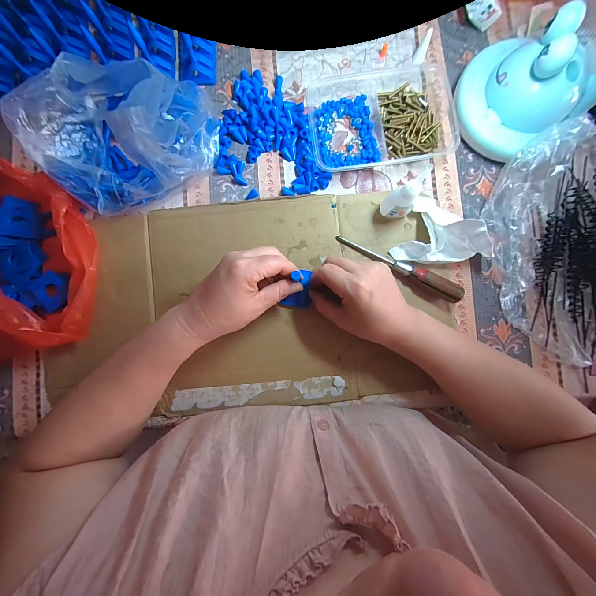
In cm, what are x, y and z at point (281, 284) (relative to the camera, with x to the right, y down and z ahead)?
(-1.6, -1.3, 25.6)

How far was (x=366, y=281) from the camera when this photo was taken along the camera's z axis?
0.240 meters

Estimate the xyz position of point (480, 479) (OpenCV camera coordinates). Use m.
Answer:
(0.147, 0.147, 0.204)

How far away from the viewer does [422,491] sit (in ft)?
0.621

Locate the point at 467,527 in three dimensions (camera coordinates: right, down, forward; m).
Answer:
(0.113, 0.153, 0.169)

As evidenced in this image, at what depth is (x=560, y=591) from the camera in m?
0.140

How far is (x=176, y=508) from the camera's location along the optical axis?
17.2 centimetres

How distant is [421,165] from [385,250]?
0.121 metres

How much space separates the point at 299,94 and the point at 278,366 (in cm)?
34.6

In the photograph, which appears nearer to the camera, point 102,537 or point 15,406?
point 102,537

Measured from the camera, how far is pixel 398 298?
26.1 centimetres

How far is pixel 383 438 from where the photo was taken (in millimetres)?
230

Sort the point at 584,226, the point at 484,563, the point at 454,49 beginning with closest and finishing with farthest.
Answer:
the point at 484,563, the point at 584,226, the point at 454,49

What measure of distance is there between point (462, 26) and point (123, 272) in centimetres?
54.6

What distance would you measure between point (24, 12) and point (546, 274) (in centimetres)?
72.1

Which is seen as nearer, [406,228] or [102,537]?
[102,537]

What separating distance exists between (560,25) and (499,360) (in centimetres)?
32.9

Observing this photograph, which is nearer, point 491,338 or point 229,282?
point 229,282

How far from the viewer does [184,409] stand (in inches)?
11.95

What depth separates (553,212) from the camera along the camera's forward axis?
0.301 meters

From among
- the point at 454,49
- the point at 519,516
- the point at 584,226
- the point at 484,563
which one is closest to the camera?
the point at 484,563

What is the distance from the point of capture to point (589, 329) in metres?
0.299

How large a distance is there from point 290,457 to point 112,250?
0.305 m
